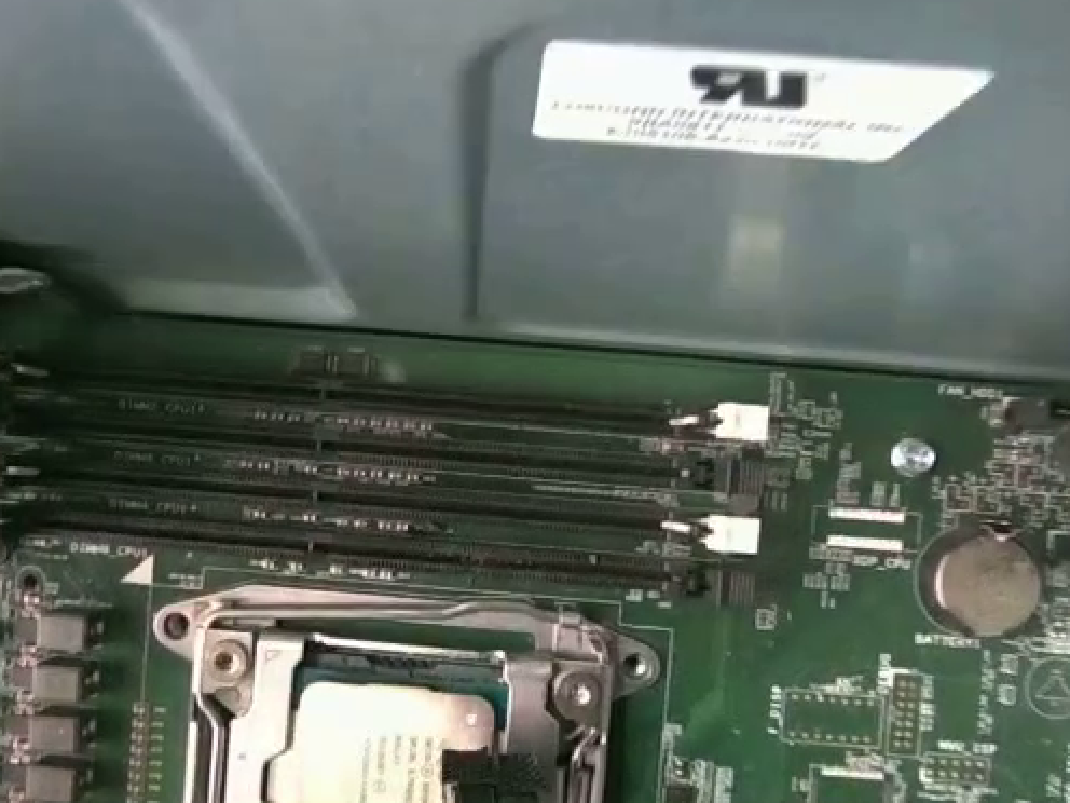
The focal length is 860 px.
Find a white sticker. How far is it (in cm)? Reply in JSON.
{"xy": [760, 104], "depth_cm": 6.4}
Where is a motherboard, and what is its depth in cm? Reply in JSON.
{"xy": [143, 607], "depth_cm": 17.8}
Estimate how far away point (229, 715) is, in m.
0.17
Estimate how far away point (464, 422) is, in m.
0.17
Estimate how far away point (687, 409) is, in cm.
17.2
